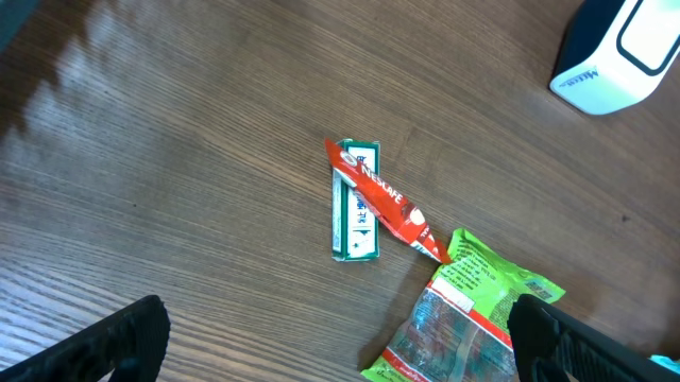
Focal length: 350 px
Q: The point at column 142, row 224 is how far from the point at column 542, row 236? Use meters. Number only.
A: 0.386
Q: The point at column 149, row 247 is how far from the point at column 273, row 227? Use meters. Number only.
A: 0.091
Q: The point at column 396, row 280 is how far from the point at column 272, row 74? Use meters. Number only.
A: 0.209
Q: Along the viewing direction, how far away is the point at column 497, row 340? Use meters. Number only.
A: 0.321
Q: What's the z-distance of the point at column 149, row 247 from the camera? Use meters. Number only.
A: 0.250
